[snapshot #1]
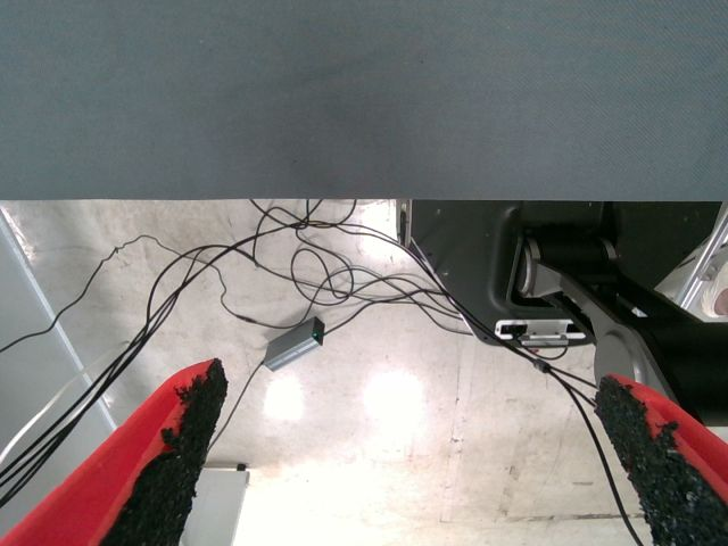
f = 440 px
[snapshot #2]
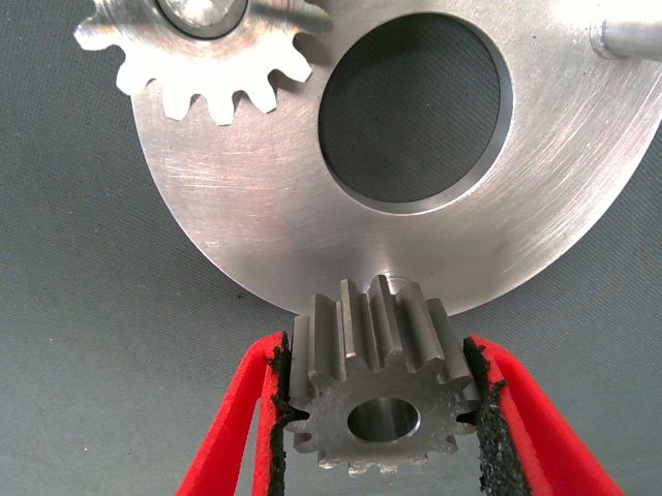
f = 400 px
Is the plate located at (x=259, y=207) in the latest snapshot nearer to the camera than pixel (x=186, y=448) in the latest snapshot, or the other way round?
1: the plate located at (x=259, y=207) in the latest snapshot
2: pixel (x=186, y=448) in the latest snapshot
1
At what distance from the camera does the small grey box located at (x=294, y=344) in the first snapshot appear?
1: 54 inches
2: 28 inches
1
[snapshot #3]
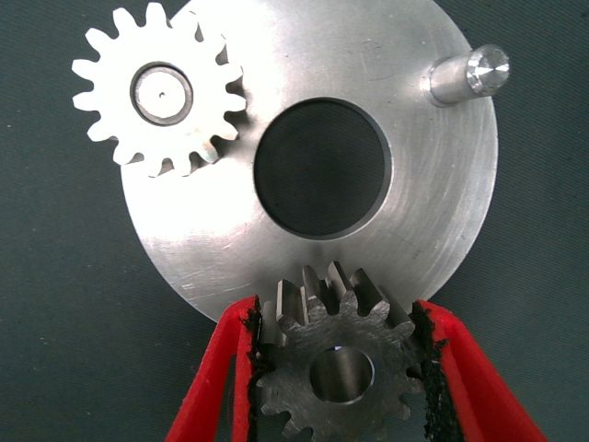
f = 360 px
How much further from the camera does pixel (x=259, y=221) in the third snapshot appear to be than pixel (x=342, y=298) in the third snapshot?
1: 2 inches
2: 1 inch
1
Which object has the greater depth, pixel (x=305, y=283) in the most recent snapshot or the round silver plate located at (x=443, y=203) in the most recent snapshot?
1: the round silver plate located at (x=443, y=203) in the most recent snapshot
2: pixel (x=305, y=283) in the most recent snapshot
1
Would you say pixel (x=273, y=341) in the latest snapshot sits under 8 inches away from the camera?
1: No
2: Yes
2
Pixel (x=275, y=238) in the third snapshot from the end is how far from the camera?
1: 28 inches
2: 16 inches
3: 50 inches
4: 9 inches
3
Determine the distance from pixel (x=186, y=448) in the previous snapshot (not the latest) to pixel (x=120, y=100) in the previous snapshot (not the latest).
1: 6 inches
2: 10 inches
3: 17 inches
1
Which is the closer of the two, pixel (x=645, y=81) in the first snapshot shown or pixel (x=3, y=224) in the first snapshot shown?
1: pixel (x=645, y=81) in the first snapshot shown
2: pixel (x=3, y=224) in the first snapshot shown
1
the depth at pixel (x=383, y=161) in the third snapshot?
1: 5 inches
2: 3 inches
1
